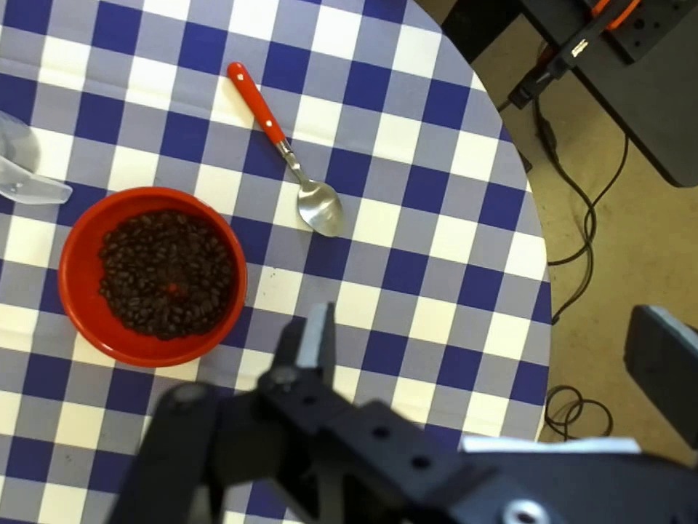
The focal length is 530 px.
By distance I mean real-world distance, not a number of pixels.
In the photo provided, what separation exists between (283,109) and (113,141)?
0.539 feet

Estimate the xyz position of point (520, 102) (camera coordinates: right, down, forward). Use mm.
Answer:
(190, -177, 583)

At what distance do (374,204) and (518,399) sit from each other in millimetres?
259

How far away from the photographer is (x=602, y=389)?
138.8cm

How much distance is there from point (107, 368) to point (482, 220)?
40.4cm

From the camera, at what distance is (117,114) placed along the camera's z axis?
1.715ft

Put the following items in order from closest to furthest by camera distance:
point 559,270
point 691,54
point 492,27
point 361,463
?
point 361,463
point 691,54
point 492,27
point 559,270

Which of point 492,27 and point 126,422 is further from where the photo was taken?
point 492,27

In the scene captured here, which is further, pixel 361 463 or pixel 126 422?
pixel 126 422

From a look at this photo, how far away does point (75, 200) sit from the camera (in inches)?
20.81

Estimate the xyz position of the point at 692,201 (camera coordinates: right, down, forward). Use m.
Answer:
(0.889, -0.155, 1.336)

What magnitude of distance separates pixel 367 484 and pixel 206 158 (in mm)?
482

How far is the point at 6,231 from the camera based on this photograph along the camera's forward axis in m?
0.529

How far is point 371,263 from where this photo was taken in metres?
0.542

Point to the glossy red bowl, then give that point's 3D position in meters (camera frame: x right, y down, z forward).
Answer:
(78, 281), at (-0.241, 0.017, 0.491)

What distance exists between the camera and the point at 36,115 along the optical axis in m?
0.521

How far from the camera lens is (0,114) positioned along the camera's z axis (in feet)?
1.541

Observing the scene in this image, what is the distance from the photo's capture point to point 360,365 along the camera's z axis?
1.810 feet
